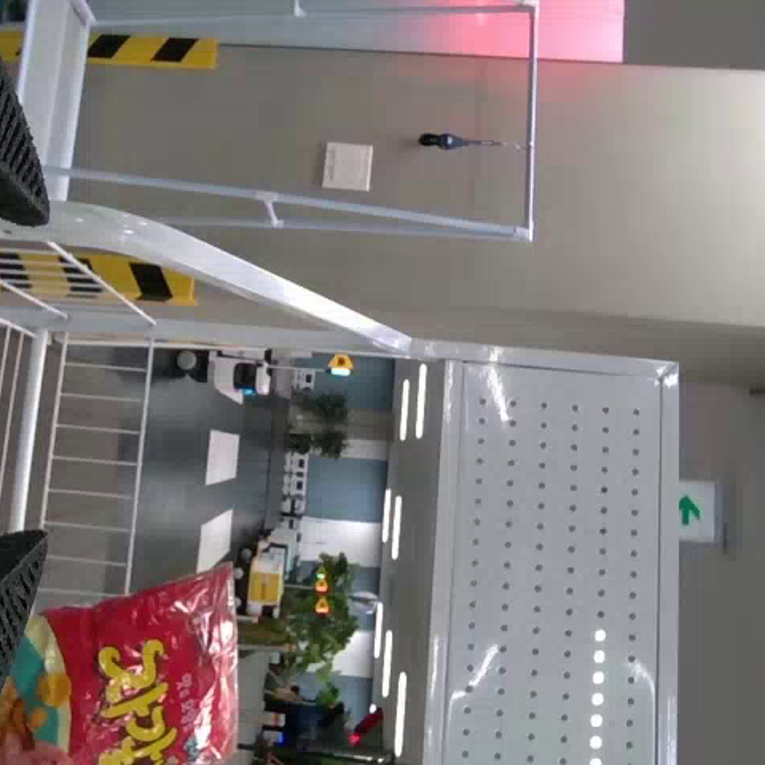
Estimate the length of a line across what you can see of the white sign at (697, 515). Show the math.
Real size ~ 22.0 cm
Edge pixels: (697, 482), (697, 541)
Size in the image = 541 - 482 = 59 px
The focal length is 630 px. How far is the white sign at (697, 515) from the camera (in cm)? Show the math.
Distance = focal length * real size / size in the image = 630 * 22.0 / 59 = 234.9 cm
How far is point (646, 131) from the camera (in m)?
1.574
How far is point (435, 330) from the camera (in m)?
1.799
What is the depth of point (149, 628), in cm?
42.0
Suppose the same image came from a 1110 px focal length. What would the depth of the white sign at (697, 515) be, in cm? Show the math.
Distance = focal length * real size / size in the image = 1110 * 22.0 / 59 = 413.9 cm
